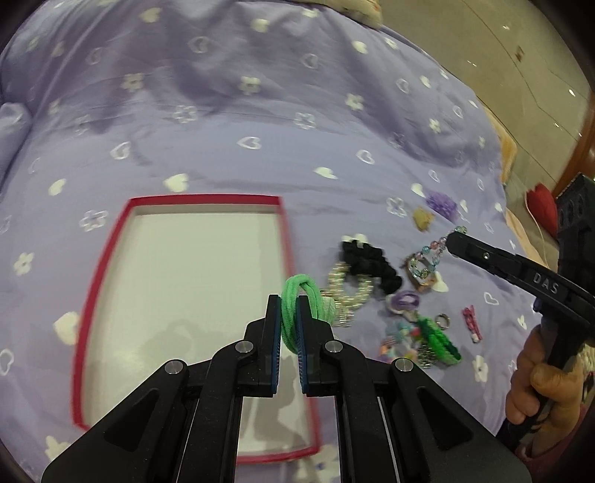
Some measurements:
I wonder if the point at [373, 350] is further away from the camera than the point at [418, 140]. Answer: No.
What's the as-the-crow-flies distance from the point at [184, 334] to the point at [407, 302]? Use centimetres. Tell me briefly. Answer: About 24.9 centimeters apart.
depth from camera for the point at [184, 334]
Use centimetres. Tell me briefly. Answer: Maybe 19.1 centimeters.
Tell me how far into the scene the point at [407, 302] sits, measured from the camera. Use centimetres. Answer in a sentence. Answer: That's 24.4 centimeters.
Tell me how far into the scene the point at [163, 269] sits, measured from the camera. Use centimetres. Tell me briefly. Answer: 23.1 centimeters.
